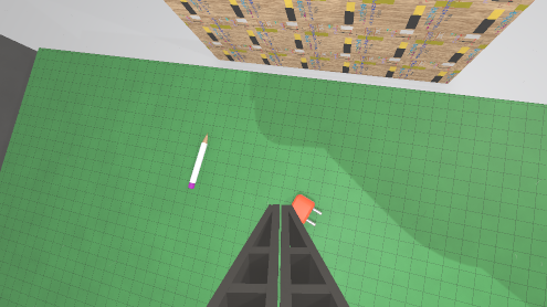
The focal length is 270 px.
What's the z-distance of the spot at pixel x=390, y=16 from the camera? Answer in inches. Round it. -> 30 in
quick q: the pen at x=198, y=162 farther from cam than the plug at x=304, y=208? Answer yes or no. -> yes
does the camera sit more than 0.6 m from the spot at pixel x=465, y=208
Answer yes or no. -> no
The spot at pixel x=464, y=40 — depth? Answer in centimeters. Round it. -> 78 cm
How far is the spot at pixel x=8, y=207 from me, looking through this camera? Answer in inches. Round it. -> 22 in
